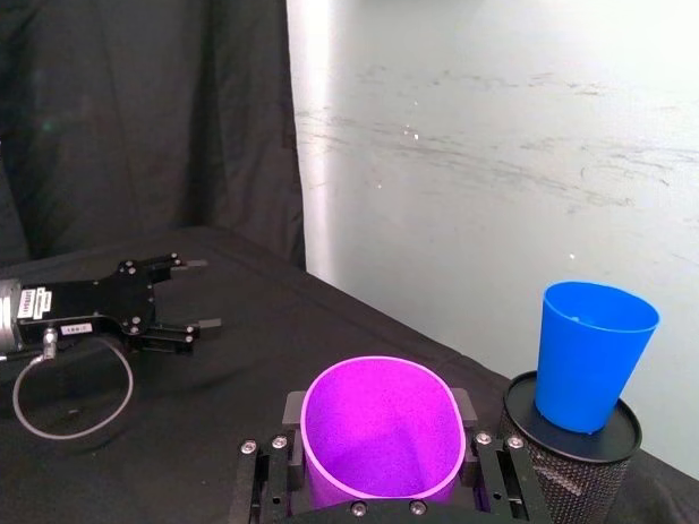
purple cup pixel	(376, 426)
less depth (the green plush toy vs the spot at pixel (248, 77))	Not in this picture
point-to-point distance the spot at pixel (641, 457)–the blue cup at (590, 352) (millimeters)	211
